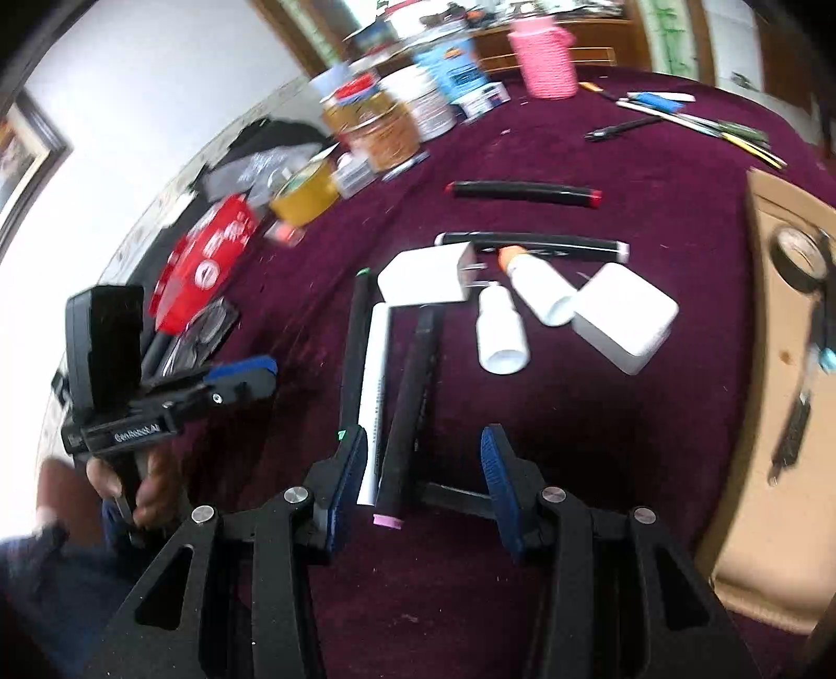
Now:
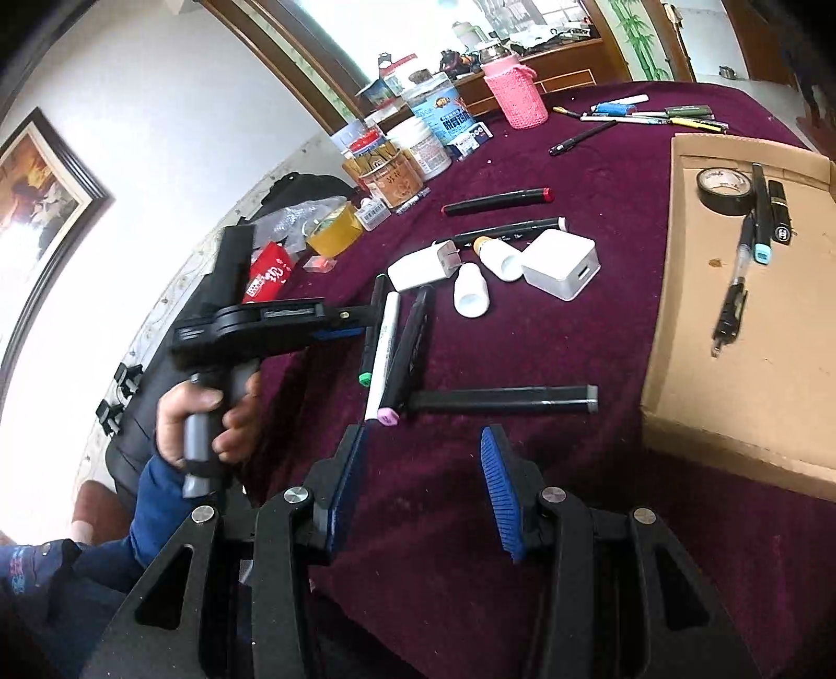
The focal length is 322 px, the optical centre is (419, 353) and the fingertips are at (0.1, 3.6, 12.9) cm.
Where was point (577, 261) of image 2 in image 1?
[656, 331]
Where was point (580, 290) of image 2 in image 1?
[647, 362]
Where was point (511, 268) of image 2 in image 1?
[560, 313]
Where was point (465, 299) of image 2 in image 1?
[498, 356]
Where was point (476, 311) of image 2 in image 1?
[508, 368]
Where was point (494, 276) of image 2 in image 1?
[532, 314]
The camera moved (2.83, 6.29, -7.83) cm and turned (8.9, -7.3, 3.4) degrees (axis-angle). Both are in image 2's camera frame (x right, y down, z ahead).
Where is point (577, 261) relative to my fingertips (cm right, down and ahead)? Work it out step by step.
Same point in image 1: (656, 331)
Lens distortion: too large to triangulate
Depth ≈ 19.4 cm
Right of the camera ≈ 10.7 cm
Down from the camera ≈ -6.2 cm
From the fingertips = (right, down, depth) - fingertips = (10.7, -6.2, 19.4) - (0.1, 3.6, 12.9) = (10.6, -9.8, 6.5) cm
Between the fingers? no
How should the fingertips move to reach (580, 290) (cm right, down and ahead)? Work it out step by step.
Same point in image 1: (647, 362)
Lens distortion: too large to triangulate
Depth ≈ 20.8 cm
Right of the camera ≈ 11.5 cm
Down from the camera ≈ -4.5 cm
From the fingertips = (right, down, depth) - fingertips = (11.5, -4.5, 20.8) - (0.1, 3.6, 12.9) = (11.4, -8.1, 7.9) cm
Between the fingers? no
